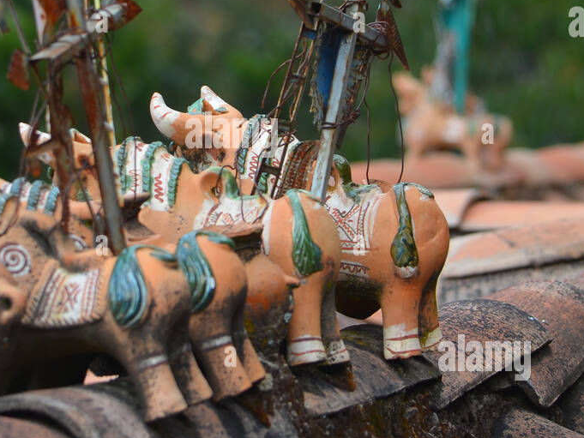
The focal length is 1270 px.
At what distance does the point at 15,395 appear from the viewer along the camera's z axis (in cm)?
196

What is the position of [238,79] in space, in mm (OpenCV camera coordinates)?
(-445, -1171, 10621)

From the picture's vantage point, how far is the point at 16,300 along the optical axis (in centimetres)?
193

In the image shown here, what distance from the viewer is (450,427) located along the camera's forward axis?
8.65 feet

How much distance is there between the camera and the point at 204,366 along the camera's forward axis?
2109 mm

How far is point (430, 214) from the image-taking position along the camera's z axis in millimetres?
2550

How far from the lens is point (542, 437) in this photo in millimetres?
2721

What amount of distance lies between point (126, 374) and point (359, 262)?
1.80ft

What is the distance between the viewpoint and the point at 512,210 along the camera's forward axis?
5664 mm

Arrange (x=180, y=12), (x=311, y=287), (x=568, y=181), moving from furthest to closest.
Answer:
1. (x=180, y=12)
2. (x=568, y=181)
3. (x=311, y=287)

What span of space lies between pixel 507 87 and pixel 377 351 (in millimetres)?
13991

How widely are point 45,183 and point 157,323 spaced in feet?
1.62

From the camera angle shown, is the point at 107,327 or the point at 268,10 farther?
the point at 268,10

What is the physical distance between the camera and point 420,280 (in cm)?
252

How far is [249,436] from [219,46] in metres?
11.4

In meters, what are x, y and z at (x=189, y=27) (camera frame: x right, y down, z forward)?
(-1.11, -2.08, 13.67)

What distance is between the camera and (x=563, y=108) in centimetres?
1545

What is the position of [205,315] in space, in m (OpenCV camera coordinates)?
(-0.14, 0.16, 2.07)

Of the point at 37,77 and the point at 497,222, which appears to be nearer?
the point at 37,77

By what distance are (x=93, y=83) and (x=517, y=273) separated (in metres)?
2.53

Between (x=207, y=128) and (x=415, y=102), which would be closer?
(x=207, y=128)

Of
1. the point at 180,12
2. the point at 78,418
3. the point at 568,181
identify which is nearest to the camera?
the point at 78,418

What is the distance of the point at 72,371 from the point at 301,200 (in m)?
0.52
